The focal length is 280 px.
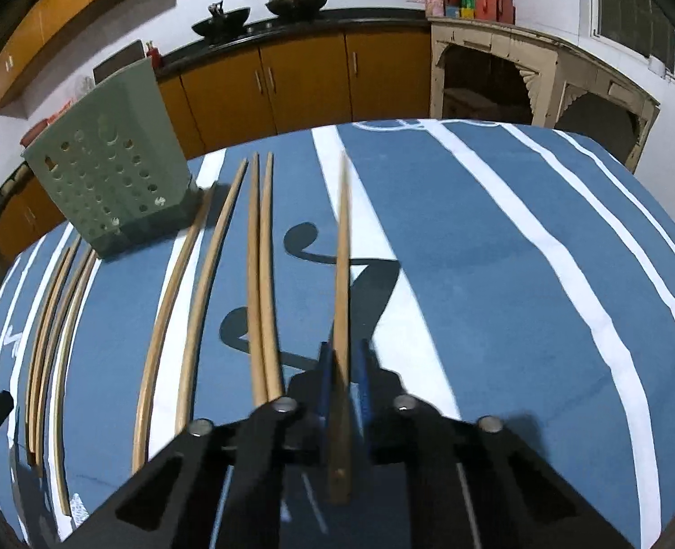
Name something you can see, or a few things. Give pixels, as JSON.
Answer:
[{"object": "cream wooden cabinet", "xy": [539, 69]}]

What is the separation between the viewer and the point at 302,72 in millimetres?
1008

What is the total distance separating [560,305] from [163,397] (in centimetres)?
24.1

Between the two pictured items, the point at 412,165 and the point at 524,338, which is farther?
the point at 412,165

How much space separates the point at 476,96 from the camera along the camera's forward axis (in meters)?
0.90

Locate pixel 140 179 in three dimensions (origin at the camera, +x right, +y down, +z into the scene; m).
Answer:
(-0.152, -0.074, 0.165)

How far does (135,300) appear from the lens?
0.17 m

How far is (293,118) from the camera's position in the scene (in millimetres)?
1194

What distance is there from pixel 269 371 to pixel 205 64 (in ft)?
4.43

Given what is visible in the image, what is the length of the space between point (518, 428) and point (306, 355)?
0.367 feet

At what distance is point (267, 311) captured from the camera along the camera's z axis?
145 millimetres

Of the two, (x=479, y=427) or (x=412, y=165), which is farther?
(x=412, y=165)

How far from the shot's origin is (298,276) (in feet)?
0.54

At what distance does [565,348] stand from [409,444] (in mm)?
121

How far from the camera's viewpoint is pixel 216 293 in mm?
163

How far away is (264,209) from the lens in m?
0.20

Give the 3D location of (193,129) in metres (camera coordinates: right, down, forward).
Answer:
(-0.713, -0.715, 1.100)

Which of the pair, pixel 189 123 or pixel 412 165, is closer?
pixel 412 165
